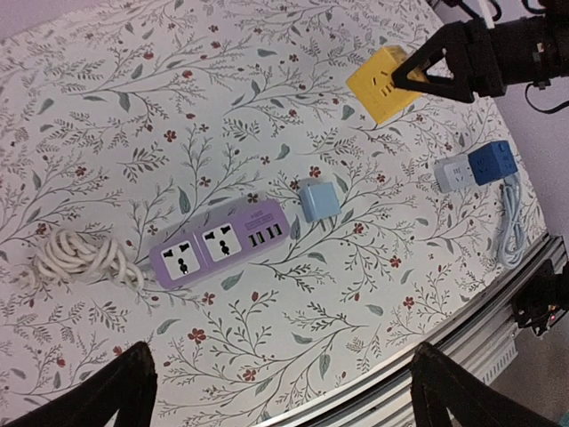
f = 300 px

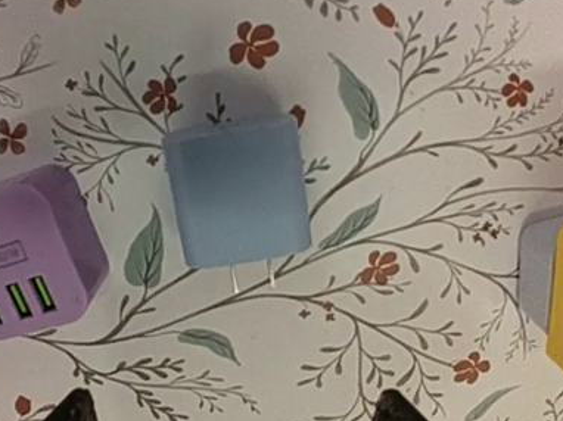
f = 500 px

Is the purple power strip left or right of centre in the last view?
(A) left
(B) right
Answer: (A)
